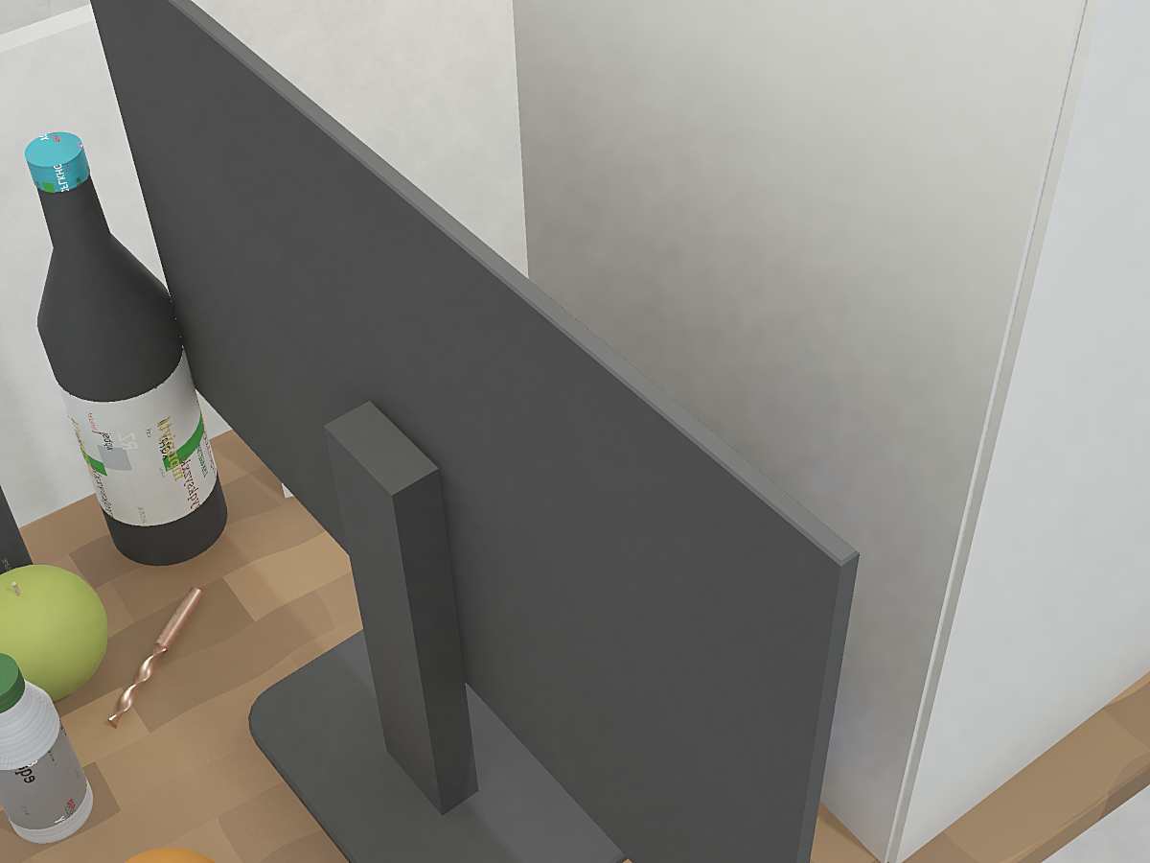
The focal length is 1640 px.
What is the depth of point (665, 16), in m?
0.69
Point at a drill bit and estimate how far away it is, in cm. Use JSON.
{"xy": [158, 650], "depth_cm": 99.8}
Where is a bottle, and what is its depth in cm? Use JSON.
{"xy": [122, 372], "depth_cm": 93.1}
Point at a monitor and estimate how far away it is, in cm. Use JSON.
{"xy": [478, 507], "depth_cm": 71.5}
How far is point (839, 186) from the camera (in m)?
0.65
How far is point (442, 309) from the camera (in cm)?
64.3
